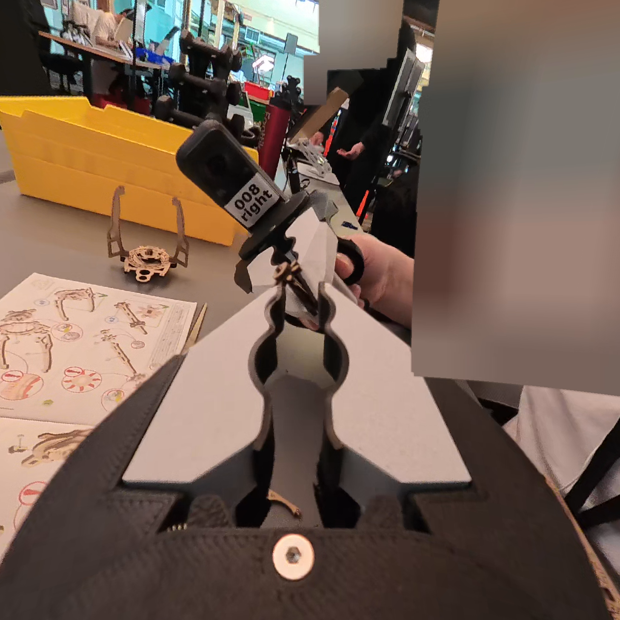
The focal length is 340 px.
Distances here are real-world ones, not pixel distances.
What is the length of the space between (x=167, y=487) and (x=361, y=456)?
0.122ft

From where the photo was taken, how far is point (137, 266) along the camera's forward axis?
343 mm

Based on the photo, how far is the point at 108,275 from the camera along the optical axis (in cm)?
33.5

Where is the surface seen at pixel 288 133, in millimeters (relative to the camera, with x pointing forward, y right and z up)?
(1176, -76, 594)

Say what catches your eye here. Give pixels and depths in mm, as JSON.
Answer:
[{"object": "yellow bin", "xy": [108, 157], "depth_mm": 401}, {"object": "part-built wooden model", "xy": [147, 250], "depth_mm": 357}]

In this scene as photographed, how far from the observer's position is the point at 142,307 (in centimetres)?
30.9

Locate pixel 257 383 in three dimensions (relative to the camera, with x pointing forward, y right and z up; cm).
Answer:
(8.5, -1.3, -1.9)

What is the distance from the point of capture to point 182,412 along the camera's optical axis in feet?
0.25

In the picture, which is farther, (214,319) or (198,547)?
(214,319)

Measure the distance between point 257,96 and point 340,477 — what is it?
13.689 feet

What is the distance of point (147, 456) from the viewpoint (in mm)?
67

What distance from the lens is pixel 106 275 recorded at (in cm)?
33.5

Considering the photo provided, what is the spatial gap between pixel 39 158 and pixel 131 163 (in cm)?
10.6

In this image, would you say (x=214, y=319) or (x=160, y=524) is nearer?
(x=160, y=524)

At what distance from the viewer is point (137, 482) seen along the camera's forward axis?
63mm

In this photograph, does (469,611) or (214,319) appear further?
(214,319)

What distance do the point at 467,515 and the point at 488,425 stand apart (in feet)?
0.07

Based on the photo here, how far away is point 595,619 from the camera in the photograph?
0.05 meters
